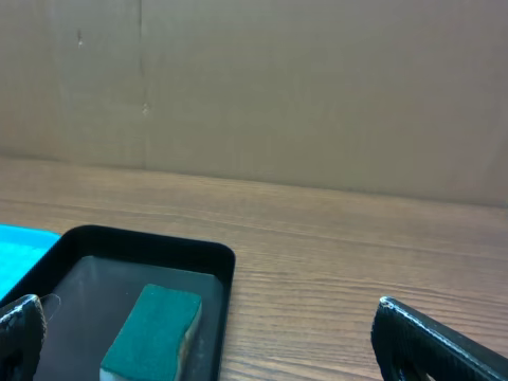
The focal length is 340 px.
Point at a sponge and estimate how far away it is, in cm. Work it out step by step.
Position in the image: (144, 358)
Edge pixels: (122, 328), (187, 350)
Span in the image = √((187 - 122)² + (350 - 328)²) = 69 px
Real span ≈ 5.5 cm
Distance from the camera = focal length · real span / span in the image = 340 · 5.5 / 69 = 27.1 cm
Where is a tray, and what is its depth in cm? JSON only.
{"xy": [95, 270], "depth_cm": 38.0}
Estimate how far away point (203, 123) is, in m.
0.60
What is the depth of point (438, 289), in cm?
39.0
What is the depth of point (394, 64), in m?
0.53
